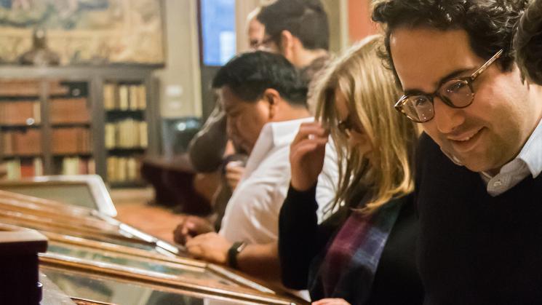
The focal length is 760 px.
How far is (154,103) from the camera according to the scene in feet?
39.6

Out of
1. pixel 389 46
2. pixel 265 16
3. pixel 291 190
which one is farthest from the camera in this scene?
pixel 265 16

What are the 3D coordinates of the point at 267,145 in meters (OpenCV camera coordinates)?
(-0.01, -0.02, 2.24)

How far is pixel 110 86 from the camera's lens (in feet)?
38.2

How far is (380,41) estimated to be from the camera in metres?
1.48

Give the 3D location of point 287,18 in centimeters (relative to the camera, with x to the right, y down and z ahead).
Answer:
(6, -51, 288)

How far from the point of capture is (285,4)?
2936 mm

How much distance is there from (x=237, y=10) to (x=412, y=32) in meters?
4.60

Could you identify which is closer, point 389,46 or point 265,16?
point 389,46

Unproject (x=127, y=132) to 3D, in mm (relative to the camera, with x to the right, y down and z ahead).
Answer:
(-2225, -305, 11828)

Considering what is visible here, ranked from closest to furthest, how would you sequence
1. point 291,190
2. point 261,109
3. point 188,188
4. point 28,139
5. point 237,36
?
point 291,190
point 261,109
point 237,36
point 188,188
point 28,139

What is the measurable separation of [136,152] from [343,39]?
703 centimetres

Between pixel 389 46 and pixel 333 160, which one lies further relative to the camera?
pixel 333 160

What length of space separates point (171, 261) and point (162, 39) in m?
10.7

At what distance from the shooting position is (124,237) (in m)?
2.36

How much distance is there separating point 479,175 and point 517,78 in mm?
211

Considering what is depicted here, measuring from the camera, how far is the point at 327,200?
7.20 ft

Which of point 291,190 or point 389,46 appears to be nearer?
point 389,46

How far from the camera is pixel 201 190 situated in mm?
3922

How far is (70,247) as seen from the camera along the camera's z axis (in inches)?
75.4

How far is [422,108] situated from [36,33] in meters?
11.3

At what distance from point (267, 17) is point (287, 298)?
1642mm

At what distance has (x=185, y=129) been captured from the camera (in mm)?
11773
